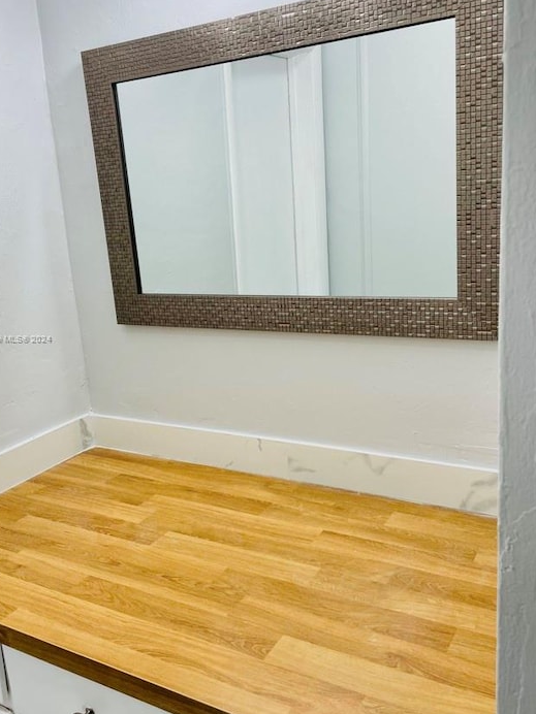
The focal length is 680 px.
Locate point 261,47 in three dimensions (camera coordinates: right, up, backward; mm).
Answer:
(-13, 624, -1366)

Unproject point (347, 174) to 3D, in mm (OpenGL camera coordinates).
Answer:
(160, 367, -1374)

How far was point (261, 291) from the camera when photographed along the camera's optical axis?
4.97 feet

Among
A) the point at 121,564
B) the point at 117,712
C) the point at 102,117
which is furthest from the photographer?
the point at 102,117

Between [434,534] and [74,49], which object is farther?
[74,49]

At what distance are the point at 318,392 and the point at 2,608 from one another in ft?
2.46

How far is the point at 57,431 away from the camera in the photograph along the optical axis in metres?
1.76

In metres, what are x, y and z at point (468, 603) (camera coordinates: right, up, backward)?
(0.32, -0.40, -1.12)

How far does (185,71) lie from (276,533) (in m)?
1.00

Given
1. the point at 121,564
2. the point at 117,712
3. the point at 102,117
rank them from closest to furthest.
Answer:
the point at 117,712
the point at 121,564
the point at 102,117

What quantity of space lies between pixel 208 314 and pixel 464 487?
0.67m

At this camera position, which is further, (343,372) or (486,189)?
(343,372)

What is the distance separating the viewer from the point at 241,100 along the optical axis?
145cm

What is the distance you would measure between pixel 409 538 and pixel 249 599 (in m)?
0.35

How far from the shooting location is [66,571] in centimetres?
128

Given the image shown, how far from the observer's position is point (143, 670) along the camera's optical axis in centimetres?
100

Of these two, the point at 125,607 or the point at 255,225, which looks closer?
the point at 125,607

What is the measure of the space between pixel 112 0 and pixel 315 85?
0.53 m

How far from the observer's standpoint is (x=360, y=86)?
4.33 feet

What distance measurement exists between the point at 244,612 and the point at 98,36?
128 centimetres

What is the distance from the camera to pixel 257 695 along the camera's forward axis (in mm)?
945

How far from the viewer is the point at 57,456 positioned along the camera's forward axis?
176 cm

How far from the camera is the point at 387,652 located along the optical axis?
1021mm
